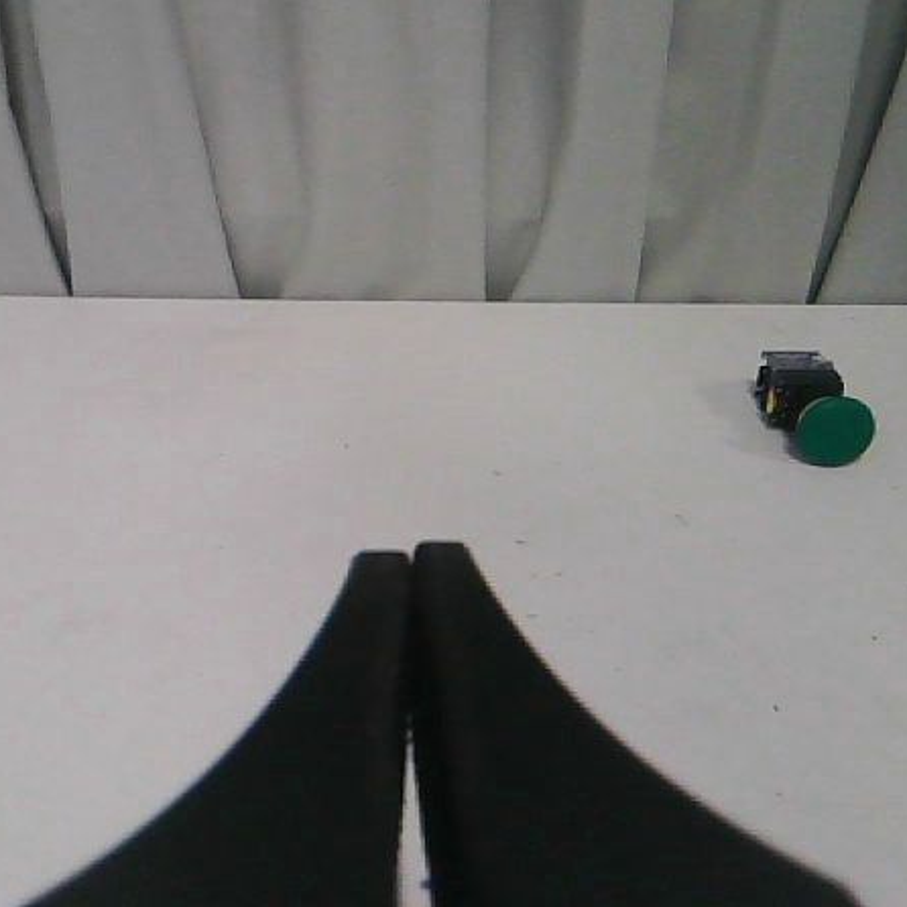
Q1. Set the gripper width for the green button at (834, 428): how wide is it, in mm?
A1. About 38 millimeters

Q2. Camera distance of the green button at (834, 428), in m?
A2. About 0.504 meters

